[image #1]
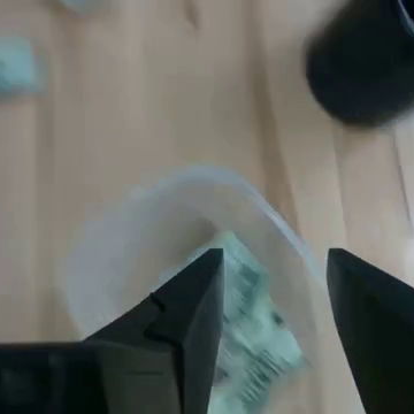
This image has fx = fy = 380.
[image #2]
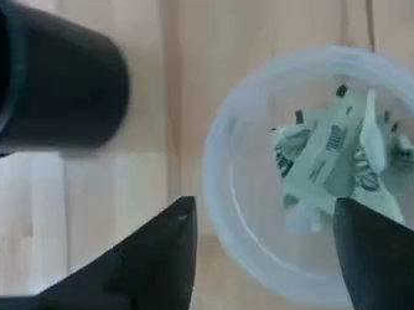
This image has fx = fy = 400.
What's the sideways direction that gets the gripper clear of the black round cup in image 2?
right
